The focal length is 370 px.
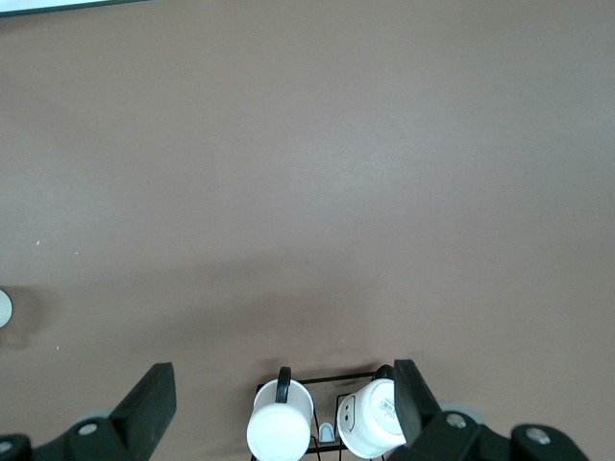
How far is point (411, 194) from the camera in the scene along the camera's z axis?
61.6 cm

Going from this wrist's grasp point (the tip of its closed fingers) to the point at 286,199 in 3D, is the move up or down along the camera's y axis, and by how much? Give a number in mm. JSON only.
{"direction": "up", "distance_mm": 114}

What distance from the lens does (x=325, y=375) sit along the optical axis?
650 millimetres

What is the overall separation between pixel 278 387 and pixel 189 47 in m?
0.553

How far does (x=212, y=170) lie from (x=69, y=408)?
497mm

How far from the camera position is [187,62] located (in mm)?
591

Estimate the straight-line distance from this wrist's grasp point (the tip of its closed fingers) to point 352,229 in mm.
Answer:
470

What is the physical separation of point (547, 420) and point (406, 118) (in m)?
0.589

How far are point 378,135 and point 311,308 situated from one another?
309mm

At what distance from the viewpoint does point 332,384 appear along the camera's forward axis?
651 millimetres

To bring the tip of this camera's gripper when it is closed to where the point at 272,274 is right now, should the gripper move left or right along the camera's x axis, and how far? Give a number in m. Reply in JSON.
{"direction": "left", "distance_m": 0.053}

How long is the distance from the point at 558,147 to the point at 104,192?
756 mm

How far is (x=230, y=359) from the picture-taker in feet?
2.122

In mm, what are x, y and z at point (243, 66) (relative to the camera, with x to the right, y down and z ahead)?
(-106, -264, 592)

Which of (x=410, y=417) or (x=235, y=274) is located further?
(x=235, y=274)

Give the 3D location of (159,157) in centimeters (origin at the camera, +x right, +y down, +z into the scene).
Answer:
(-24.8, -12.3, 60.8)

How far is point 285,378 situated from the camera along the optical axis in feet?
1.895

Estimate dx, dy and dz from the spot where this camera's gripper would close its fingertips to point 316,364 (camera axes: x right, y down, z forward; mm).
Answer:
(22, 172, 484)

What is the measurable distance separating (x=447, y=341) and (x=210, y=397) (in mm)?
426

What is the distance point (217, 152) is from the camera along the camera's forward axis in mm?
607

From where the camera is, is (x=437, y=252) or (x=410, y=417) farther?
(x=437, y=252)

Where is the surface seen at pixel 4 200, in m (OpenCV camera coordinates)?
(-0.510, -0.053, 0.614)

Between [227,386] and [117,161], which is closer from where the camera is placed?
[117,161]

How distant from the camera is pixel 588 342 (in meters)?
0.643

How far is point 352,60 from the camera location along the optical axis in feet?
1.938
